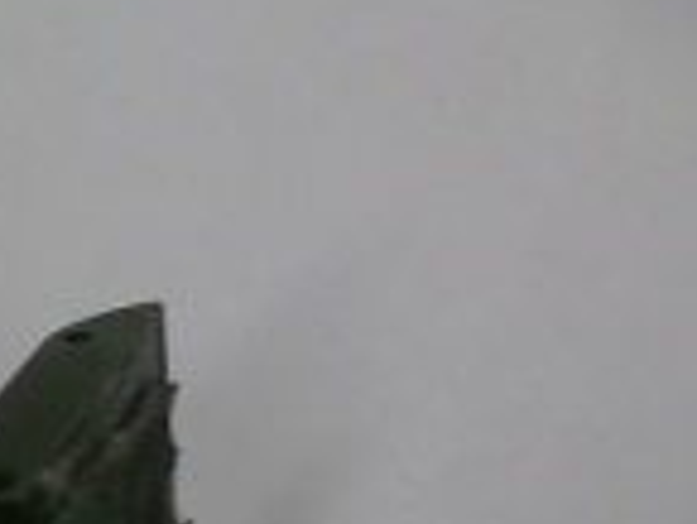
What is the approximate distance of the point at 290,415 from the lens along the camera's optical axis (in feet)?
0.56

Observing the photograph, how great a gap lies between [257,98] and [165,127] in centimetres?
2.0

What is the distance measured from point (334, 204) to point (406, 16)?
5.7cm

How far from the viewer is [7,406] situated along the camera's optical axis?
0.08m

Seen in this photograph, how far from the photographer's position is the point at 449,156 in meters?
0.21

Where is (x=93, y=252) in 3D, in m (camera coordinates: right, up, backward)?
(-0.043, 0.001, -0.177)

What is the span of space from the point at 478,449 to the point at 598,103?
0.10 meters

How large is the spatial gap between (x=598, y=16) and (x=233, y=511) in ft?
0.51

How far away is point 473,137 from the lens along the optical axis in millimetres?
218

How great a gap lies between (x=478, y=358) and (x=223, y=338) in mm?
46

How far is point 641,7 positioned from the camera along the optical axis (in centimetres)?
26.0

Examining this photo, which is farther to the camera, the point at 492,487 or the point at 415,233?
the point at 415,233

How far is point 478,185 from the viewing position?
211 millimetres

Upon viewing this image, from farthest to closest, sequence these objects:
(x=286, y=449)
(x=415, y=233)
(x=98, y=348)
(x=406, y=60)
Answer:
(x=406, y=60) > (x=415, y=233) > (x=286, y=449) > (x=98, y=348)

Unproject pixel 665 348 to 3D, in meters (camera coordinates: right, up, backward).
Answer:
(0.061, -0.017, -0.200)

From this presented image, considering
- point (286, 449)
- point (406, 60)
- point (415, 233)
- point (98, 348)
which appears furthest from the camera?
point (406, 60)

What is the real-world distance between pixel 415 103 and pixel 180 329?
0.07 metres

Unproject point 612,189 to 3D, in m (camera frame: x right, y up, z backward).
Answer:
(0.056, 0.015, -0.221)

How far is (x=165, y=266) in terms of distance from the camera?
0.18 m

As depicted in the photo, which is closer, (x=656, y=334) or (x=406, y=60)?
(x=656, y=334)

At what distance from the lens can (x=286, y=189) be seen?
19.6 centimetres

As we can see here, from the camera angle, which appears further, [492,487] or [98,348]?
[492,487]

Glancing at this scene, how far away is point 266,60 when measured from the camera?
214mm
